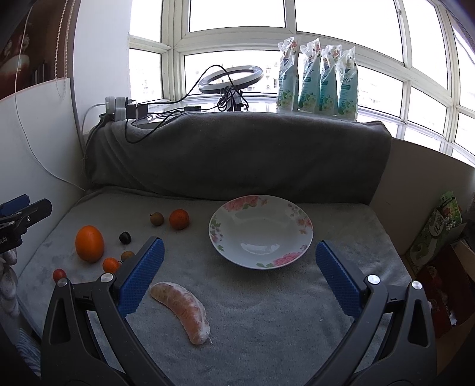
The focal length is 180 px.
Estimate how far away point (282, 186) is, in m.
0.39
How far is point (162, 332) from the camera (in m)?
0.16
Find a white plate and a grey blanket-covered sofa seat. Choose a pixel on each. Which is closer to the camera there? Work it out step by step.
White plate: at (258, 232), depth ≈ 32.6 cm
Grey blanket-covered sofa seat: at (278, 323), depth ≈ 18.0 cm
Comparison: 18.0 < 32.6
Answer: grey blanket-covered sofa seat
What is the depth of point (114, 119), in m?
0.39
